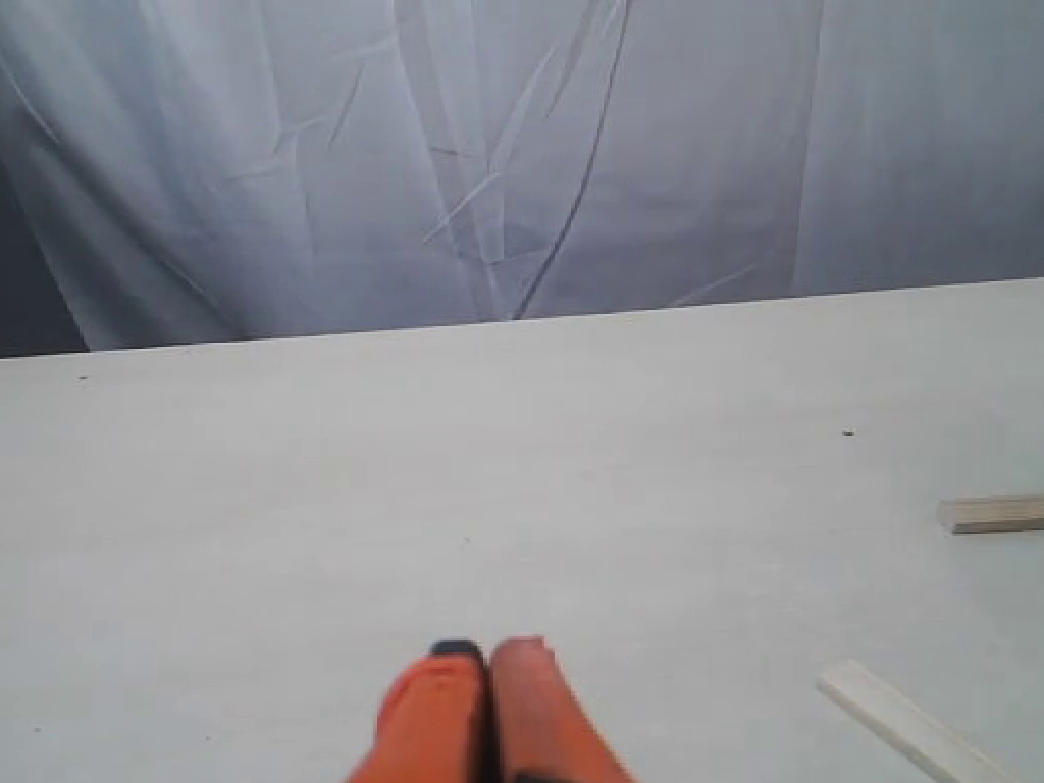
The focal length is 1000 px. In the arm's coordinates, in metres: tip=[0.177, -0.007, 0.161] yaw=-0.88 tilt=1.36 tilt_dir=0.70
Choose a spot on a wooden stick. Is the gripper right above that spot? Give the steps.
Wooden stick: pixel (975, 779)
Spot straight below the gripper: below the image
Offset right in the image ≈ 0.163 m
Offset up in the image ≈ 0.143 m
Image right, in the arm's axes = (cos(yaw), sin(yaw)) = (cos(-0.88), sin(-0.88)) = (0.637, -0.771)
Image up, in the arm's axes = (-sin(yaw), cos(yaw)) = (0.771, 0.637)
Move = offset right × image right + offset up × image up = 0.163 × (0.637, -0.771) + 0.143 × (0.771, 0.637) = (0.214, -0.035) m
Target = tip + move = (0.177, -0.007) + (0.214, -0.035) = (0.391, -0.042) m
Length of the move = √(0.214² + (-0.035)²) = 0.217 m
Lined up (within 0.02 m)? 0.217 ≥ 0.02, so no
